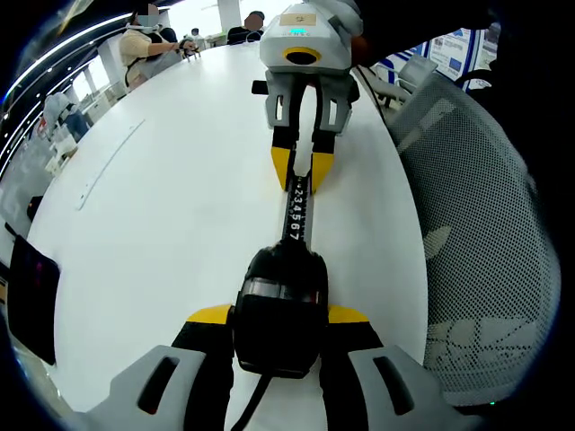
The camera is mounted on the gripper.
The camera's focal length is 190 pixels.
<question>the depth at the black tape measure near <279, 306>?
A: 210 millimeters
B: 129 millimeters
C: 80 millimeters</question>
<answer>C: 80 millimeters</answer>
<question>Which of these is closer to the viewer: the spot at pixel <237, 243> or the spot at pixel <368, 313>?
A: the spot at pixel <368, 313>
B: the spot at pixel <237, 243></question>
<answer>A: the spot at pixel <368, 313></answer>
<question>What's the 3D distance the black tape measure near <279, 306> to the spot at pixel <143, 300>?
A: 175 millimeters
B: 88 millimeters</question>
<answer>A: 175 millimeters</answer>
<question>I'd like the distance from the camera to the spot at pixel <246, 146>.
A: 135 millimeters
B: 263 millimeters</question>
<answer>B: 263 millimeters</answer>
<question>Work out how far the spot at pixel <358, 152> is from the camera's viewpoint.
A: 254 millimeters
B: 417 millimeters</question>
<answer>A: 254 millimeters</answer>
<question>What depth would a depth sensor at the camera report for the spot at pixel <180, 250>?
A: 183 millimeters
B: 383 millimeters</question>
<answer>A: 183 millimeters</answer>
